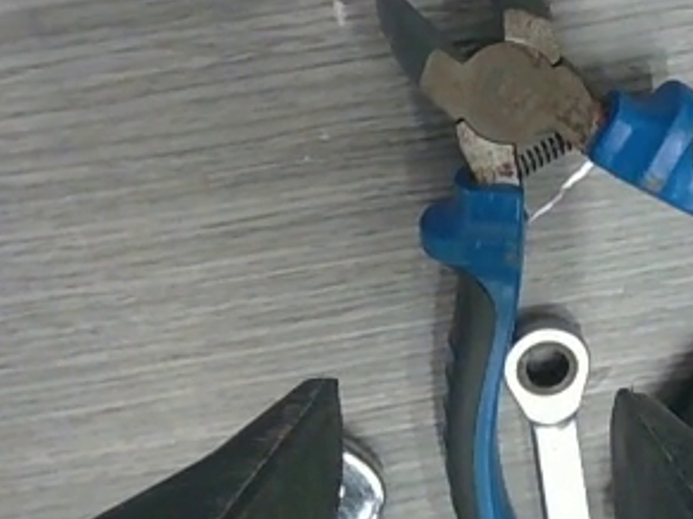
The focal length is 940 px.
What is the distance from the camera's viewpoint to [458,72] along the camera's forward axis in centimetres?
16.3

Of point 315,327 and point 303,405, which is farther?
point 315,327

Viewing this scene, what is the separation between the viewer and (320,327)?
0.654 feet

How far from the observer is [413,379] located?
7.99 inches

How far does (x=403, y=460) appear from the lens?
0.689 feet

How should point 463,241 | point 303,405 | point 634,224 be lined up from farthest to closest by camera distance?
point 634,224 → point 463,241 → point 303,405

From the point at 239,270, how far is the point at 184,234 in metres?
0.013

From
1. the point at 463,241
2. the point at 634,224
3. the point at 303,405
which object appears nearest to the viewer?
the point at 303,405

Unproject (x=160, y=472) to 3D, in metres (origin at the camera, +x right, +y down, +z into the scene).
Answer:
(-0.040, 0.047, 0.213)

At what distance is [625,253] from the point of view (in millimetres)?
191

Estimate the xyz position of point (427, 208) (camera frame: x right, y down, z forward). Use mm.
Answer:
(16, -10, 182)

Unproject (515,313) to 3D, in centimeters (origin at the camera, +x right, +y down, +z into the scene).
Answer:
(3.3, 1.0, 17.7)

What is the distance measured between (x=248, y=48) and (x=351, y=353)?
0.216ft

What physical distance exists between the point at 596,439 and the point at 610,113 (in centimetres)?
8.0

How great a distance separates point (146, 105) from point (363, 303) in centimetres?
5.7

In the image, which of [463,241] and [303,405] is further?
[463,241]

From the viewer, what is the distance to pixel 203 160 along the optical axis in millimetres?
188

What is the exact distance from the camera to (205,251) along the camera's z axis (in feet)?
0.638

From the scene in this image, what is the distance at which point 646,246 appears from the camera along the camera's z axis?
190 millimetres

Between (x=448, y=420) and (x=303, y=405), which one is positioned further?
(x=448, y=420)

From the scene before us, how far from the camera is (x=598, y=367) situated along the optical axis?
0.200m

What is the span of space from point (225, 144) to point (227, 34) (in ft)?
0.068

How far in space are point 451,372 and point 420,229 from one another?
0.097 ft
